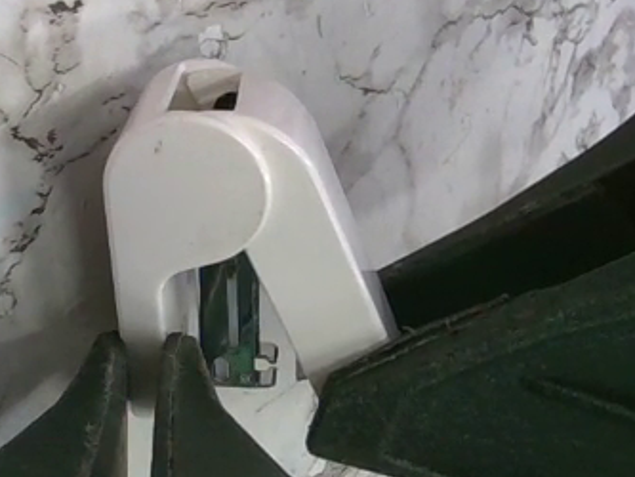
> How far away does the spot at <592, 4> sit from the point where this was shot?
35.3 centimeters
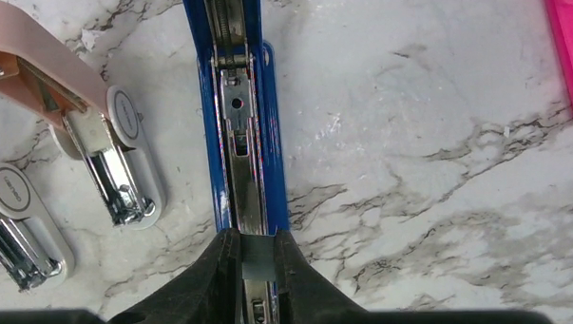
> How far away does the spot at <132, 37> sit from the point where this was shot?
17.5 centimeters
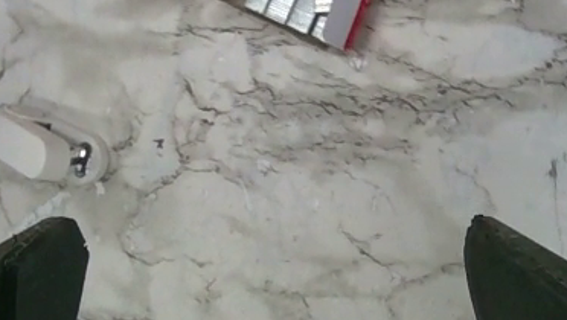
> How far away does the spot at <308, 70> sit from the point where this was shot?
31.5 centimeters
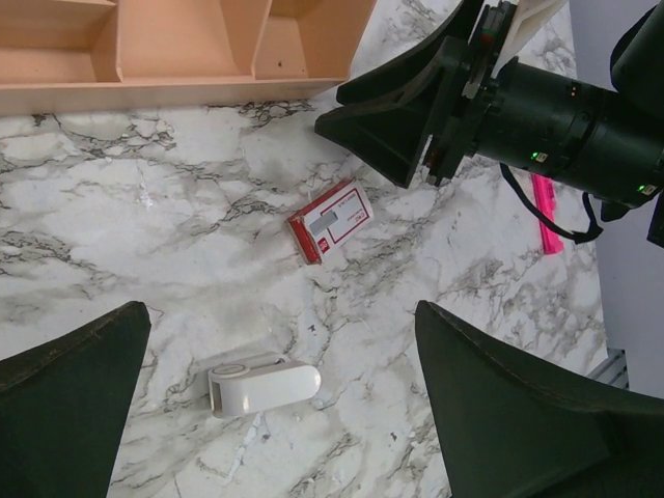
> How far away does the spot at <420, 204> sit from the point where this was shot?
43.5 centimeters
